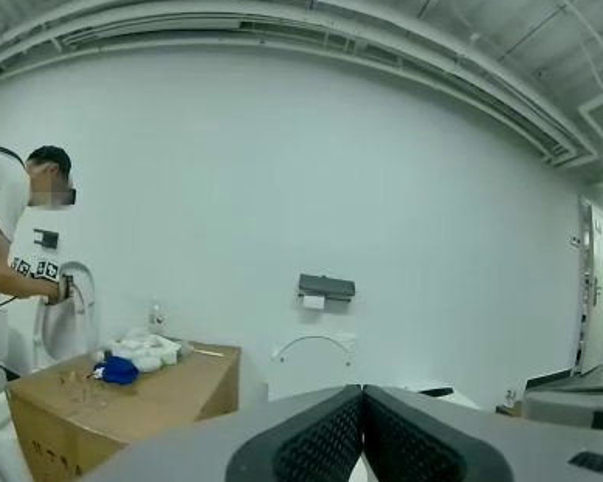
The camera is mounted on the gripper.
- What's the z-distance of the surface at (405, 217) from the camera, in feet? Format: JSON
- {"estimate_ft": 4.2}
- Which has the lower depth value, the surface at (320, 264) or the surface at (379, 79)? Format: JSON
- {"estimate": "surface at (320, 264)"}
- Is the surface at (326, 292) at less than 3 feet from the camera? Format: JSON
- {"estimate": false}
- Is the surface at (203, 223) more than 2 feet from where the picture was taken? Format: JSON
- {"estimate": true}
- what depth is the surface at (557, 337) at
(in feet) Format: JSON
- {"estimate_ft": 4.0}
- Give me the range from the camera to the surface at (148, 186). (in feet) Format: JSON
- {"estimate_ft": 4.1}
